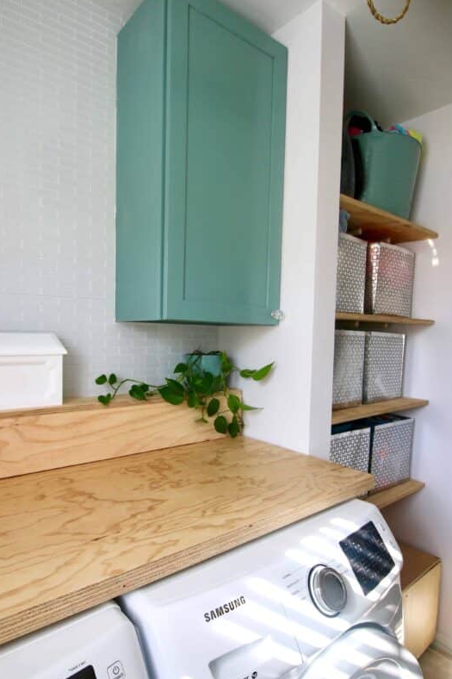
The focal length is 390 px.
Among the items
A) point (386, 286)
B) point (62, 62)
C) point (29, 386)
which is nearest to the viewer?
point (29, 386)

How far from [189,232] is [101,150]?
50 centimetres

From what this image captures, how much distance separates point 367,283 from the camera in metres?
1.70

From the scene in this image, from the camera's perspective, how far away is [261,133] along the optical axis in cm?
133

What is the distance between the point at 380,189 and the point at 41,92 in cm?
127

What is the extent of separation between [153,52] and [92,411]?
1050 mm

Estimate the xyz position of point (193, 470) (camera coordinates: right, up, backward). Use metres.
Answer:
(-0.10, -0.38, -1.11)

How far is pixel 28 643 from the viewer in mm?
532

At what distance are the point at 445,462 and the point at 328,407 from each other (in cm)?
86

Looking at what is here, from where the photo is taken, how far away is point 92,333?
1.36 metres

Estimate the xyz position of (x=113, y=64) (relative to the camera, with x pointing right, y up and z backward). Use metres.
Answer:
(-0.39, 0.94, -1.40)

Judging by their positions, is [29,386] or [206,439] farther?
[206,439]

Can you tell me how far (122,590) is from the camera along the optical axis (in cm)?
62

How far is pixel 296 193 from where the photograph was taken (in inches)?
53.3

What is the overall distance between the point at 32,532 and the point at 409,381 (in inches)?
69.8

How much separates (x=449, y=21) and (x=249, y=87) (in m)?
0.71

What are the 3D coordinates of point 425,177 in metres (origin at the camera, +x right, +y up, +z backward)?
(0.94, 0.76, -1.92)

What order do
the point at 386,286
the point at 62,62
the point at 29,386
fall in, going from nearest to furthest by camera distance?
the point at 29,386, the point at 62,62, the point at 386,286

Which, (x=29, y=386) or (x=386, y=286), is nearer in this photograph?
(x=29, y=386)

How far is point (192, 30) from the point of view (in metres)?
1.17

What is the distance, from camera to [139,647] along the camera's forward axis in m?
0.58

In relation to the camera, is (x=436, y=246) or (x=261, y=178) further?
(x=436, y=246)

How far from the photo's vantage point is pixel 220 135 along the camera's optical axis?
48.2 inches
